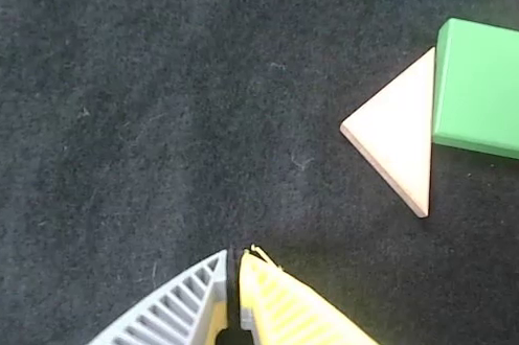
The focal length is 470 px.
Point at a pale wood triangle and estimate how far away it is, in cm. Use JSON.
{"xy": [398, 134], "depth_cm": 13.8}
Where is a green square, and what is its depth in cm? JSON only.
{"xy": [497, 90], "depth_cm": 13.6}
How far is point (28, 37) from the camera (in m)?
0.142
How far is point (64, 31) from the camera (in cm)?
14.2
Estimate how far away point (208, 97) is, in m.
0.141
